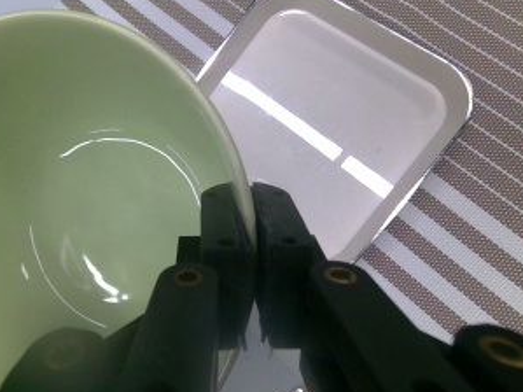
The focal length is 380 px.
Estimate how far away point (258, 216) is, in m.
0.091
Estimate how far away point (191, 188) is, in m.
0.149
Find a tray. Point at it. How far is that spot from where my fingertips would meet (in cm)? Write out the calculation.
Where the fingertips would meet: at (239, 213), depth: about 11.2 cm
Tray: at (354, 95), depth: about 24.7 cm
Ahead = object depth - fingertip depth = 24.7 - 11.2 = 13.5 cm
Right of the fingertips: about 8.6 cm
Down from the fingertips: about -6.9 cm
Straight-line distance = sqrt(ahead^2 + right^2 + down^2) = sqrt(13.5^2 + 8.6^2 + (-6.9)^2) = 17.4 cm
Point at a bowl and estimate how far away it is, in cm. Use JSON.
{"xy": [14, 200], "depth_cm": 15.0}
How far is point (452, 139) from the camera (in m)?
0.226
